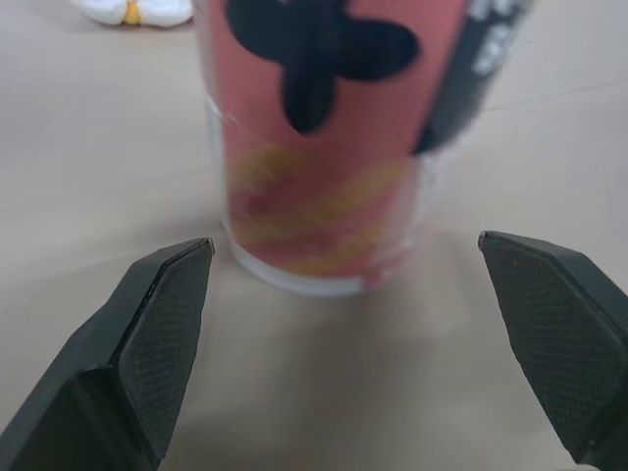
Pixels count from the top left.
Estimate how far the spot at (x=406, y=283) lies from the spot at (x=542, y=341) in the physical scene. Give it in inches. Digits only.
2.2
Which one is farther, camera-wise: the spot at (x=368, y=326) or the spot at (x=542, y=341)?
spot at (x=368, y=326)
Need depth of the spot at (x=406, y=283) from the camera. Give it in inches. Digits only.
5.1
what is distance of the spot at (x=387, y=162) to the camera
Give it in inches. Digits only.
3.1
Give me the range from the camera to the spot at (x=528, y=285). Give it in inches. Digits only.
3.2
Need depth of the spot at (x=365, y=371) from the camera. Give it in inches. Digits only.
4.2
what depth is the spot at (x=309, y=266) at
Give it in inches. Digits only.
4.2
